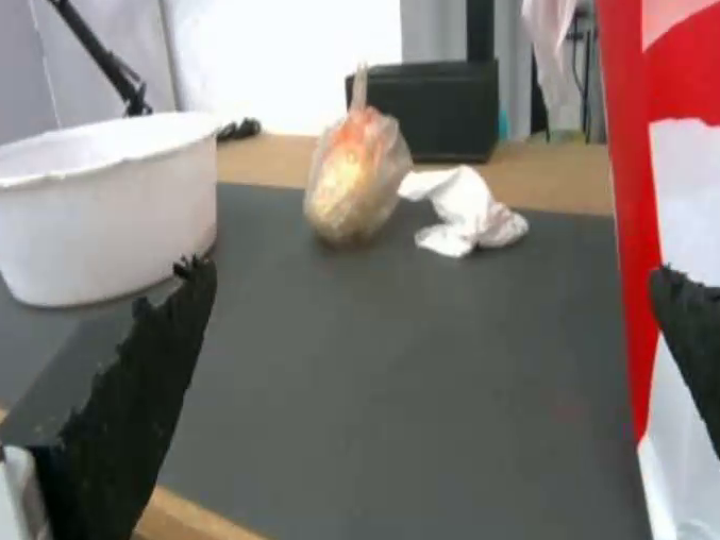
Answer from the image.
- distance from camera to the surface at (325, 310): 39.2 centimeters.
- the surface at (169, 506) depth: 25.8 centimeters.
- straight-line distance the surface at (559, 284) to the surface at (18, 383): 39.2 centimeters.
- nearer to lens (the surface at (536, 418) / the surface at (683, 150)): The surface at (683, 150).
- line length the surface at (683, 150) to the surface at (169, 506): 25.0 centimeters.
